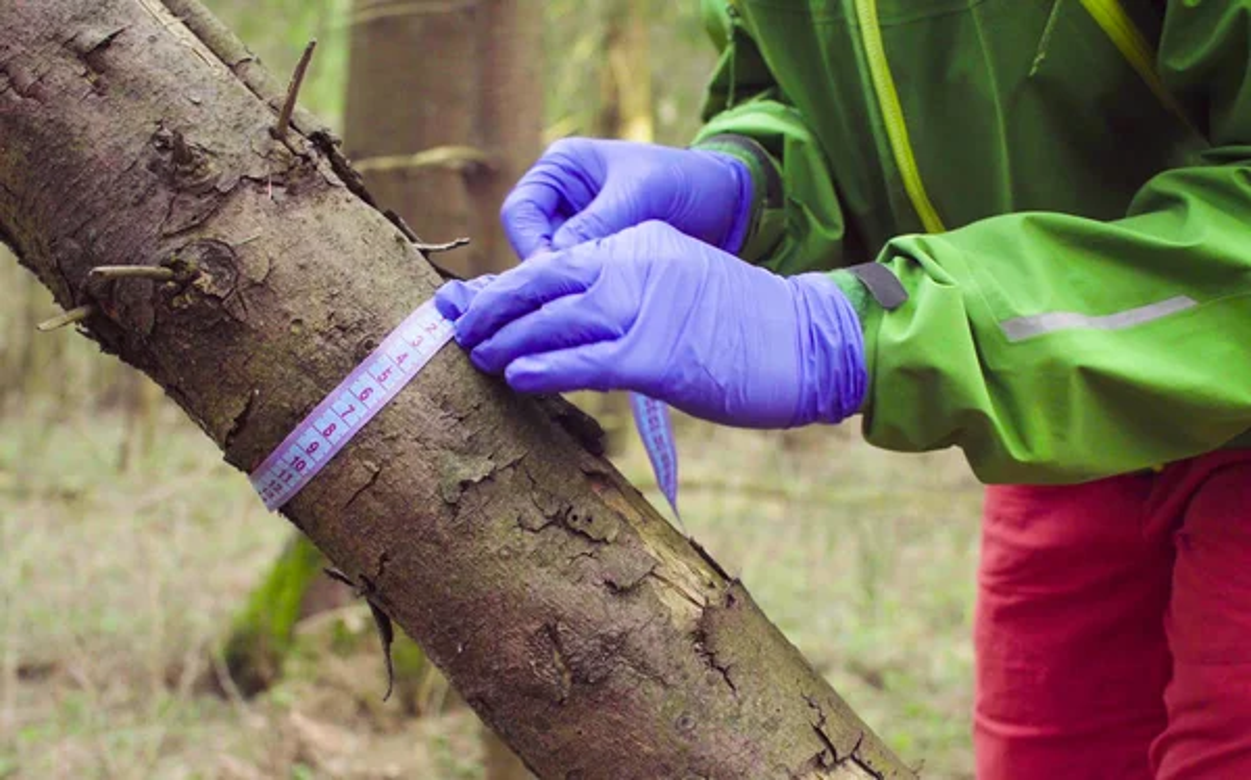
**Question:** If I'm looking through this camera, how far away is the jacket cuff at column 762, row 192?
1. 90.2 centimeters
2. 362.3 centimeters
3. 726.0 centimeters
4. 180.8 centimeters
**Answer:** 1

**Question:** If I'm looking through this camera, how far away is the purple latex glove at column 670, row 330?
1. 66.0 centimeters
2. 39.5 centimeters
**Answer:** 1

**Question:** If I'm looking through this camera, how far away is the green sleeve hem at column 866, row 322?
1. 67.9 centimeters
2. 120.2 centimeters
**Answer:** 1

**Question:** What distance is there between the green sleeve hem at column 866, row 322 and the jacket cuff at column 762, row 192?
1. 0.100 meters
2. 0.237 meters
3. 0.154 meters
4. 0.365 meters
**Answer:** 2

